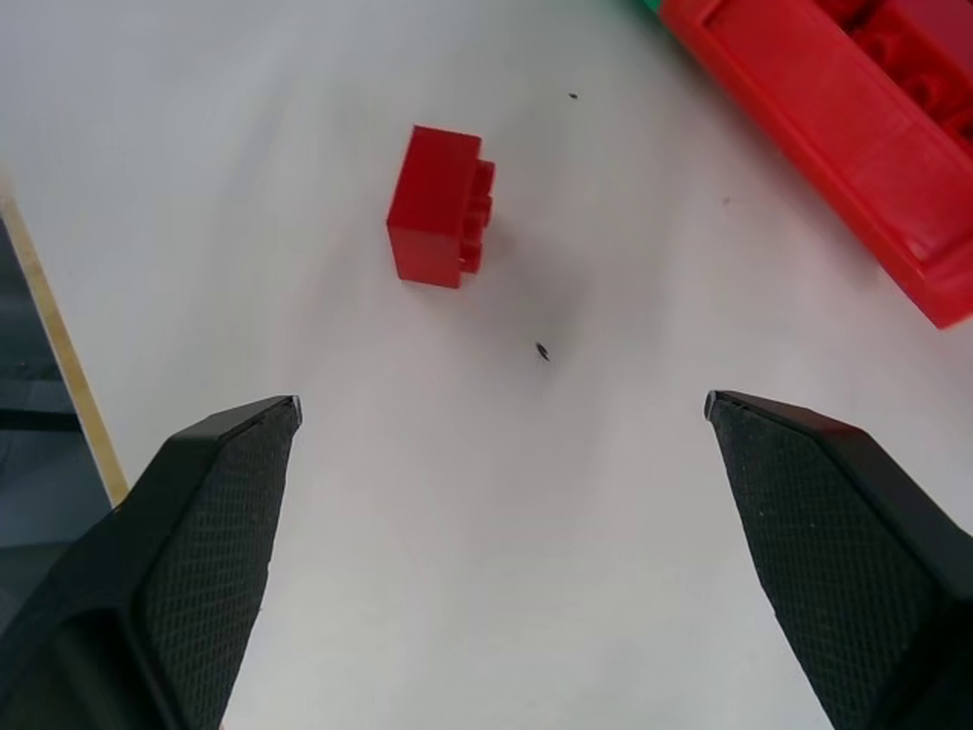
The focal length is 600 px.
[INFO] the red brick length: 4.4 centimeters
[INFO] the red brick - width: 2.6 centimeters
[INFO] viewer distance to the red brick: 15.4 centimeters
